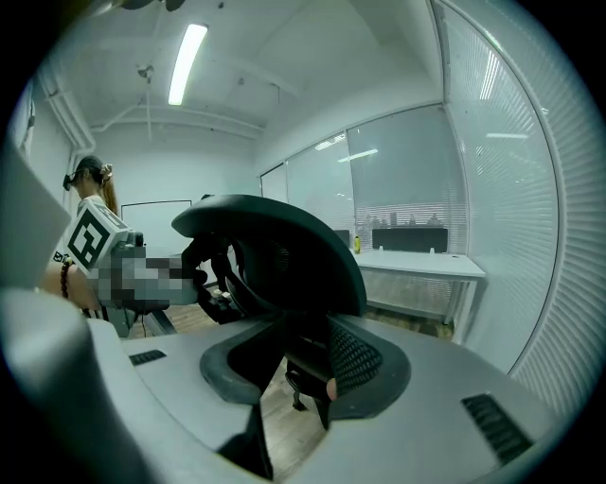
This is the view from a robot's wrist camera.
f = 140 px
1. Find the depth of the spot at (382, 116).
136.4 centimeters.
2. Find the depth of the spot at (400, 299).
166.5 centimeters.
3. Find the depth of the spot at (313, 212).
237.7 centimeters.
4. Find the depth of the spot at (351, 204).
189.8 centimeters.
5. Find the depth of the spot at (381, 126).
141.2 centimeters.
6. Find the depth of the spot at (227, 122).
264.5 centimeters.
